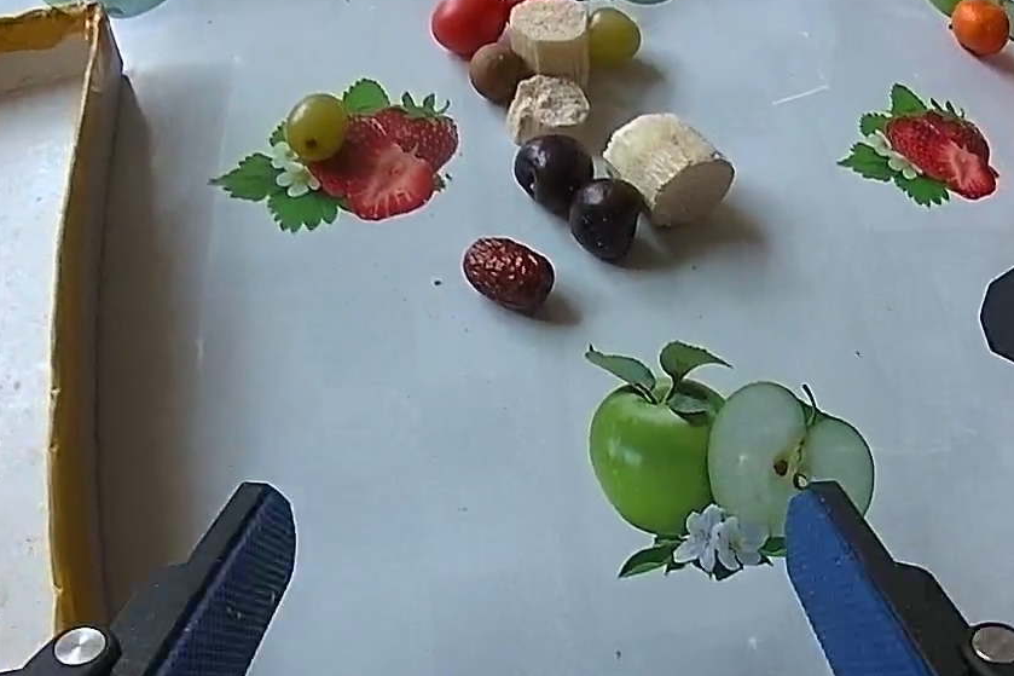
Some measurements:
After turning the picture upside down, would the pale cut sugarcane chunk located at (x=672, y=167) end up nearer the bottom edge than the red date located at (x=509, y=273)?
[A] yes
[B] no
A

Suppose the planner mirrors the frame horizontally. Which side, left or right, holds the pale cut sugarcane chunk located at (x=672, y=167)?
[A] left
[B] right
A

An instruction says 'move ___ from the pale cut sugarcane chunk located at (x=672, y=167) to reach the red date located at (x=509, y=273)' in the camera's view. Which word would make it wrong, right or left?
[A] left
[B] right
B

